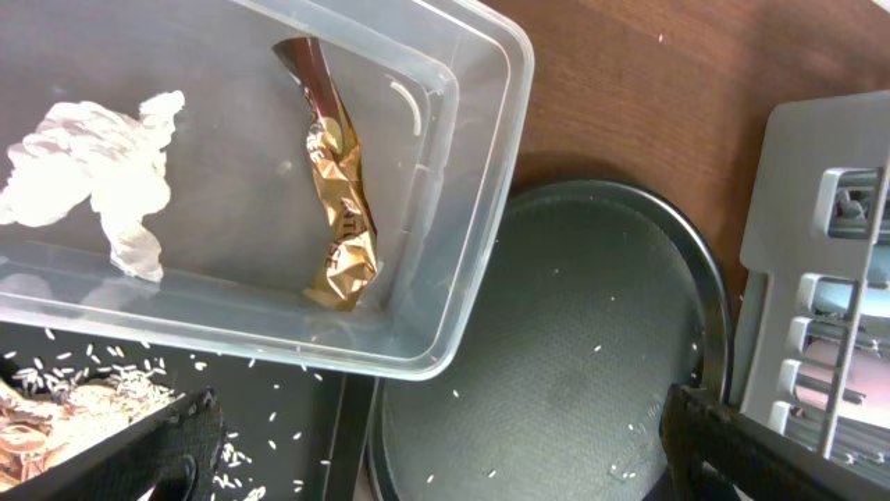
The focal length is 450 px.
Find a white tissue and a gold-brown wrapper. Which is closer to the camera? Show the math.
White tissue: at (91, 153), depth ≈ 21.0 cm
Gold-brown wrapper: at (348, 272), depth ≈ 27.7 cm
Compare the depths: 21.0 < 27.7
Answer: white tissue
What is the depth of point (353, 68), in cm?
29.5
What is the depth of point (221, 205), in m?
0.274
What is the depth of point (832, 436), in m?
0.375
